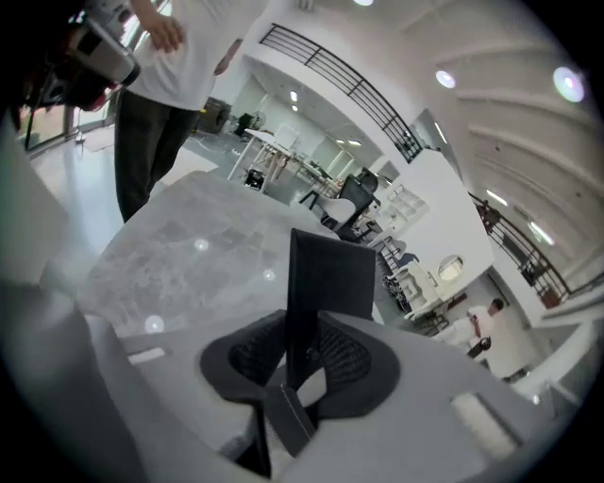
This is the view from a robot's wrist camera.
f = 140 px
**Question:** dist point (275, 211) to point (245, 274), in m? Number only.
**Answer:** 0.28

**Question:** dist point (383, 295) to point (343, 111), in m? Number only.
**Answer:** 4.84

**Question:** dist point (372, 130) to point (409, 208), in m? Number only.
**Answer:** 2.66

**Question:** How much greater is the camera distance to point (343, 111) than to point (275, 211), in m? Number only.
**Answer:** 2.73

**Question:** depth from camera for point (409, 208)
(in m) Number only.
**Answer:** 3.42

